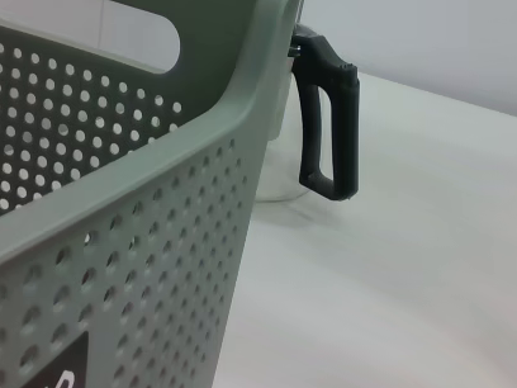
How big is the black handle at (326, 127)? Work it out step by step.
Physical size ≈ 10.5 cm
Edge pixels: (326, 39), (326, 197)
Apparent size = 197 − 39 = 158 px
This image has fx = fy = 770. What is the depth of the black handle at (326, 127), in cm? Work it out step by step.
Distance from the camera = focal length × physical size ÷ apparent size = 770 × 10.5 ÷ 158 = 51.2 cm
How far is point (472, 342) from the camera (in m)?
0.42
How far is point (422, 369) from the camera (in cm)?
39.1
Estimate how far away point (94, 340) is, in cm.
19.8
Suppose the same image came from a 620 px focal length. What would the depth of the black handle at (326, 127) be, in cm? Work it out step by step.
Distance from the camera = focal length × physical size ÷ apparent size = 620 × 10.5 ÷ 158 = 41.2 cm
